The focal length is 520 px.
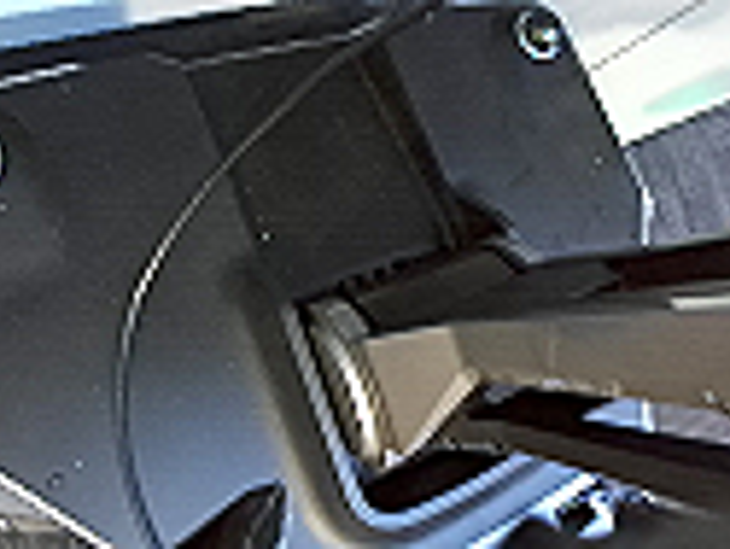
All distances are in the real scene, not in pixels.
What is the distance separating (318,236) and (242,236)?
75mm

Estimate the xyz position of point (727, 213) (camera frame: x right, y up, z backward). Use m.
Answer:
(0.723, 0.122, -1.067)

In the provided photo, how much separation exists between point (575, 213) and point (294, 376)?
13.31 inches

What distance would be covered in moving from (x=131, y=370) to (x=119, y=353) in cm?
1.5

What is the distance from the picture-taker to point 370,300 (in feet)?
1.17

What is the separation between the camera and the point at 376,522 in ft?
1.21

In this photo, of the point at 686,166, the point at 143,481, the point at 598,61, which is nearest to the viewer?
the point at 143,481

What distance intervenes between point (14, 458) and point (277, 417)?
17.2 centimetres

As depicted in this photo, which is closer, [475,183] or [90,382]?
[90,382]

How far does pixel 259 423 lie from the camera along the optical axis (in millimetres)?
381

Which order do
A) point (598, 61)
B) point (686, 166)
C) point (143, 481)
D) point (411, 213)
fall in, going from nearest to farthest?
1. point (143, 481)
2. point (411, 213)
3. point (598, 61)
4. point (686, 166)

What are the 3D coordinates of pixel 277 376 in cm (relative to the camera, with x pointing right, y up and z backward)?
(-6.5, -7.6, -38.6)

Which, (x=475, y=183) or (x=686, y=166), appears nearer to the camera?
(x=475, y=183)

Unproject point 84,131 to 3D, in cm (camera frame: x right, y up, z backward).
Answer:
(-21.4, 10.9, -39.4)

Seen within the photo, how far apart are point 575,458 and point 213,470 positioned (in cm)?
25.2

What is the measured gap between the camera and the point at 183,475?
35.7 cm

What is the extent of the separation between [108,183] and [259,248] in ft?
0.41

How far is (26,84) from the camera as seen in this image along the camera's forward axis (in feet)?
1.27

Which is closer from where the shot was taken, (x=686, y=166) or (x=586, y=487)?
(x=586, y=487)

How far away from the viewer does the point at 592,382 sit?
0.18 metres

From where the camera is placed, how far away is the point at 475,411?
0.27m

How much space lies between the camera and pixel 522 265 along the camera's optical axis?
15.18 inches

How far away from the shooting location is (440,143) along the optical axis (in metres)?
0.50
